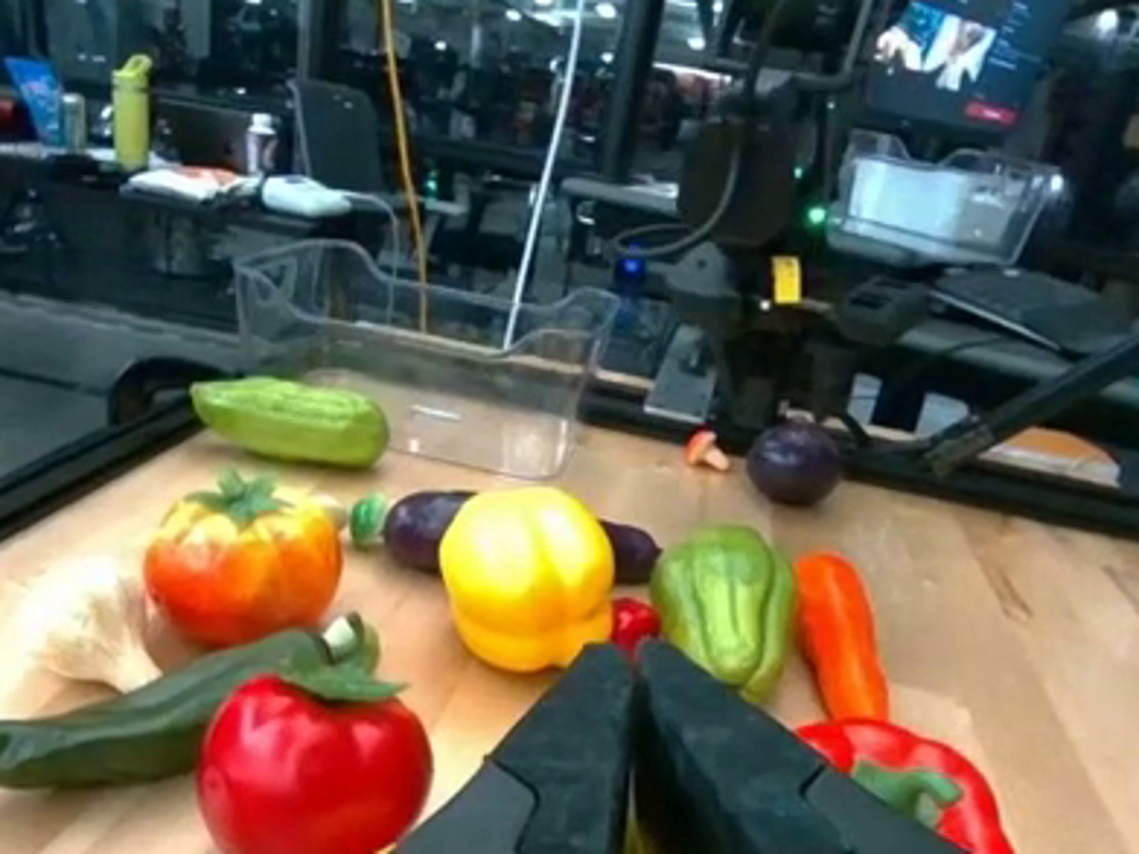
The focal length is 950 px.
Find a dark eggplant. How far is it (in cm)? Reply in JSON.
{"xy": [790, 461], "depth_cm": 65.4}
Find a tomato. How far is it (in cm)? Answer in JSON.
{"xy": [313, 762], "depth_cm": 27.9}
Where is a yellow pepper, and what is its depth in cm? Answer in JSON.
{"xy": [525, 552], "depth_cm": 40.7}
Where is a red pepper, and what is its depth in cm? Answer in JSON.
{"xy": [916, 770], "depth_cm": 27.2}
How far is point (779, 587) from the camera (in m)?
0.449
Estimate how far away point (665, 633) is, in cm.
44.2
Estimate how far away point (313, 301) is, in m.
0.686
